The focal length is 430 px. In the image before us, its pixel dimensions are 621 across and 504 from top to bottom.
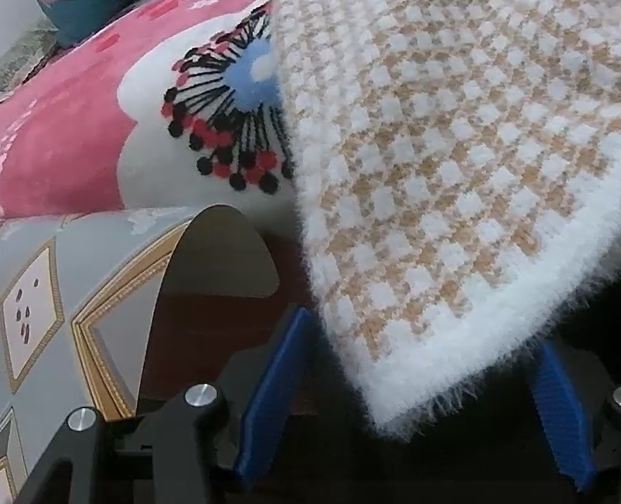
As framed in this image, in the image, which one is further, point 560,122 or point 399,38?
point 399,38

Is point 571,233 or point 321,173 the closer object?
point 571,233

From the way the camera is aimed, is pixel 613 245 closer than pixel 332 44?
Yes

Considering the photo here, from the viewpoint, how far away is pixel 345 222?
12.6 cm

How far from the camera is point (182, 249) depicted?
0.570ft

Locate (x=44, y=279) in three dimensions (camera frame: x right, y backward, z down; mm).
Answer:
(-149, -204, 19)

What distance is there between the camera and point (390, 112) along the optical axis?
0.13 m

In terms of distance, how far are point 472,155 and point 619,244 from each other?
55mm

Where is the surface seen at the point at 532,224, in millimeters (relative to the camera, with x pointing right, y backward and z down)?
(56, -98, -6)

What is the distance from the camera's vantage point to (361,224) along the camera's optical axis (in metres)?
0.12

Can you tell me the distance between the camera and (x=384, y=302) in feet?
0.37

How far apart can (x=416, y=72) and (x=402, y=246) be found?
66mm

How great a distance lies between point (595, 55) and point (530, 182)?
5.2 cm

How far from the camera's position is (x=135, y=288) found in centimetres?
16.7

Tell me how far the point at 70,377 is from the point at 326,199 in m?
0.14

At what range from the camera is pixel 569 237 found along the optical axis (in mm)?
88

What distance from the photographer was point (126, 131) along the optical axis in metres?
0.26
